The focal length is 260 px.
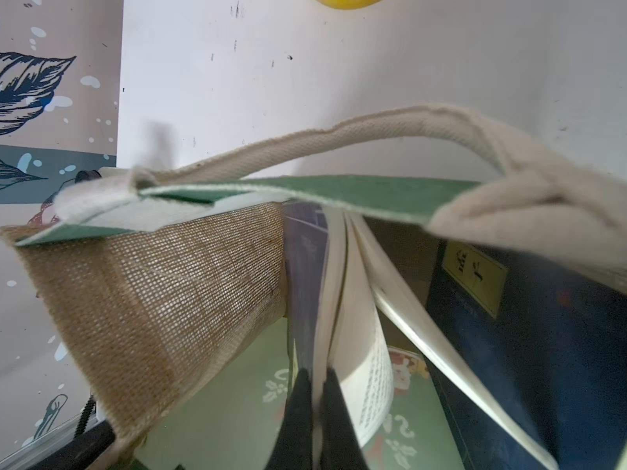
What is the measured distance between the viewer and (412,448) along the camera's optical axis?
0.607 feet

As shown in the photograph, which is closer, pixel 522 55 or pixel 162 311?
pixel 162 311

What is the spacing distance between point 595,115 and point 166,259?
0.320m

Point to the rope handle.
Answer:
[348, 142]

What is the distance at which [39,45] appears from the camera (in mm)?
389

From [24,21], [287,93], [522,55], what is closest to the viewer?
[522,55]

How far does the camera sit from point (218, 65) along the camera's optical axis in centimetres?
34.7

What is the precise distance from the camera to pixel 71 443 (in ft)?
0.374

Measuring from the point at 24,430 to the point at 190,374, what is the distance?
0.686m

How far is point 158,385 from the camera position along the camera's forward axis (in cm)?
13.1

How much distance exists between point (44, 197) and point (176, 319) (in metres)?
0.493

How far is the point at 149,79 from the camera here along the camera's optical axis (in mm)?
406

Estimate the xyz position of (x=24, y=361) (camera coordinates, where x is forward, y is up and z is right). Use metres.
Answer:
(0.490, -0.216, -0.530)

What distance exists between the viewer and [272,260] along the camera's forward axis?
22.1cm

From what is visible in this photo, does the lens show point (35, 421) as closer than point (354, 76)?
No

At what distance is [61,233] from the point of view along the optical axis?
0.360ft

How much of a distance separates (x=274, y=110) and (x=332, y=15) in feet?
0.360

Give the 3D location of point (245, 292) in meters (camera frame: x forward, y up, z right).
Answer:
(0.192, -0.039, -0.049)
